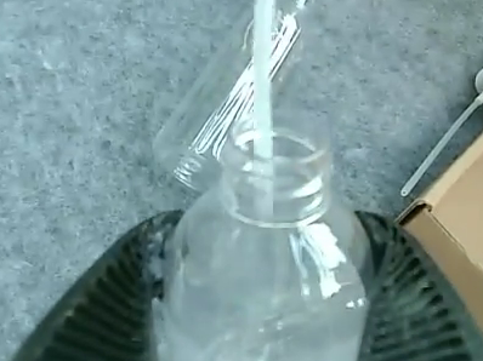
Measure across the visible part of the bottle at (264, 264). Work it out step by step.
Real size ≈ 4.0 cm
Endpoints: (166, 260), (371, 270)
Size in the image = √((371 - 166)² + (270 - 260)²) = 205 px
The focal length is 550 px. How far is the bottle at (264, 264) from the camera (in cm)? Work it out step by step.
Depth = focal length · real size / size in the image = 550 · 4.0 / 205 = 10.7 cm
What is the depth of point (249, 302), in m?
0.102
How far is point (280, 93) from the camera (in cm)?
28.1
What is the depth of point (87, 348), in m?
0.083
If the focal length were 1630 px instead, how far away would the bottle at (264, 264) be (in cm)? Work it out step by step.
Depth = focal length · real size / size in the image = 1630 · 4.0 / 205 = 31.8 cm
